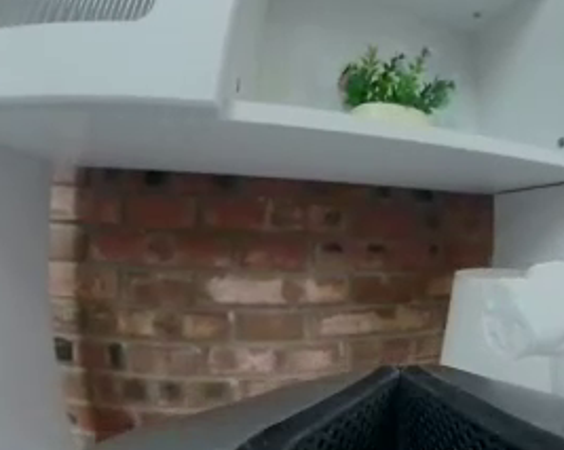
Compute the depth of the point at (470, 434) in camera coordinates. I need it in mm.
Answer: Approx. 60 millimeters
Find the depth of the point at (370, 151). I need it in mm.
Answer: Approx. 267 millimeters
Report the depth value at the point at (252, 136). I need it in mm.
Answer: Approx. 254 millimeters
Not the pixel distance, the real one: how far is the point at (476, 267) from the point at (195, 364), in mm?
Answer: Approx. 529 millimeters
